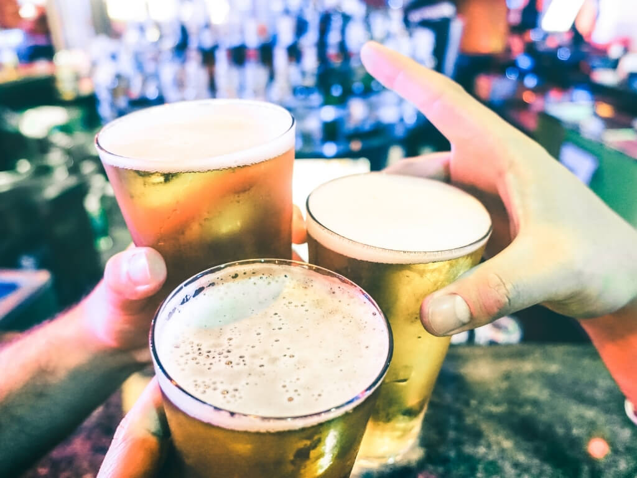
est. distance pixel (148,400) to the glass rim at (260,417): 0.118m
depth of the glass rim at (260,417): 0.226m
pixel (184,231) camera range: 0.330m
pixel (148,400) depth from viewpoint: 0.325m
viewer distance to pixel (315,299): 0.297m
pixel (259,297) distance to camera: 0.301m
